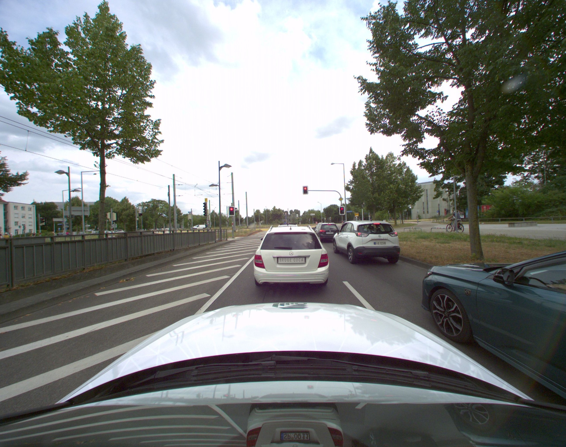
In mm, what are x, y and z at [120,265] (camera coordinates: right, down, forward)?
(-5073, 1306, 6464)

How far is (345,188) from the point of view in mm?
30305

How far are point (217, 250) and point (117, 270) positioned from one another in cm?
597

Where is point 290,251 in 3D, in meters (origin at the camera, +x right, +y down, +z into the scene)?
(0.06, 0.61, 4.39)

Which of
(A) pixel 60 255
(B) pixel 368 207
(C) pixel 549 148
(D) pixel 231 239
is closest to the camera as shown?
(A) pixel 60 255

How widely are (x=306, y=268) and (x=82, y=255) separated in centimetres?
577

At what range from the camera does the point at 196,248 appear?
1177 cm

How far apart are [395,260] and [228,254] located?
23.9ft

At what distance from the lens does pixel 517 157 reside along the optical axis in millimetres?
6492

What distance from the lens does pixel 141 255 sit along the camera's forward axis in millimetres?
7606

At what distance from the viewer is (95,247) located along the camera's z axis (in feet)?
19.2

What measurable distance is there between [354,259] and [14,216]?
116 metres

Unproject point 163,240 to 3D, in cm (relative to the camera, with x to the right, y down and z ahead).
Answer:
(-524, 76, 901)

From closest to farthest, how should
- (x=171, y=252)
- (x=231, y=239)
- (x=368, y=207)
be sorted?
(x=171, y=252)
(x=231, y=239)
(x=368, y=207)

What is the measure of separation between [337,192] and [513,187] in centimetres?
3479

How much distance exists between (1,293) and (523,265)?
772 centimetres

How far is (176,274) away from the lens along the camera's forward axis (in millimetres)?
6588

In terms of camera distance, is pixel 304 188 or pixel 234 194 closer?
pixel 304 188

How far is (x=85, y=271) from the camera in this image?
5.47 meters

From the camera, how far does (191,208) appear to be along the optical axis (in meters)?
34.3

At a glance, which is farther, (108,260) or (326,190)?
(326,190)

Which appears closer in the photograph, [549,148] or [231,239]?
[549,148]

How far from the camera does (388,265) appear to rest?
23.9ft
